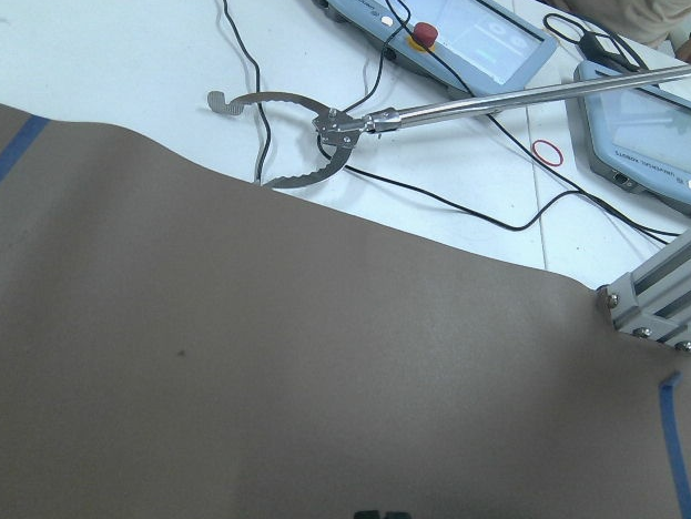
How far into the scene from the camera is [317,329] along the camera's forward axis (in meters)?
0.272

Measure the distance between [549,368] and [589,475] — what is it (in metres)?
0.060

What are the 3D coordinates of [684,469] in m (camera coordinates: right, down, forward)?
(0.192, 0.119, 0.288)

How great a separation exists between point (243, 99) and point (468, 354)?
334 mm

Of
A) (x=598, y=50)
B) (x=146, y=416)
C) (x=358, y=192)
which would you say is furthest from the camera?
(x=598, y=50)

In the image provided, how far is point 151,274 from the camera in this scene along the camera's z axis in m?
0.262

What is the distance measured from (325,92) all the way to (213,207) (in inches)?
12.22

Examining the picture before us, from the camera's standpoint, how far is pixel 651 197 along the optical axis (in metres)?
0.626

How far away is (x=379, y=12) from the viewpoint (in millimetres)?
620

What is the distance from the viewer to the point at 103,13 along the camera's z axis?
52.7 centimetres

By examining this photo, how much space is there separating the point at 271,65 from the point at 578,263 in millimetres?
384

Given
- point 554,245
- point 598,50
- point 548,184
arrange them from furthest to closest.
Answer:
point 598,50 > point 548,184 > point 554,245

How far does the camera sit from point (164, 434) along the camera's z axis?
0.726 feet

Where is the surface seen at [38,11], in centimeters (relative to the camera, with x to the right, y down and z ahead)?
(-29.8, -24.0, 50.0)

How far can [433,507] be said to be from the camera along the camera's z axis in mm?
237

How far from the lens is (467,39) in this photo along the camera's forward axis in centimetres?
65.8

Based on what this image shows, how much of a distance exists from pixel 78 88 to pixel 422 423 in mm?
415

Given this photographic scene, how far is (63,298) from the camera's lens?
242mm

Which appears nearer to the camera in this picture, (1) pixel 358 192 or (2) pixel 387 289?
(2) pixel 387 289

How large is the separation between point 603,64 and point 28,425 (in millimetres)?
844

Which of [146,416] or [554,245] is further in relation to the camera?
[554,245]

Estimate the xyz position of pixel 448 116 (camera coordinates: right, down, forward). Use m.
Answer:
(0.109, -0.150, 0.544)

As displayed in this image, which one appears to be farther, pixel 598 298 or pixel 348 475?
pixel 598 298
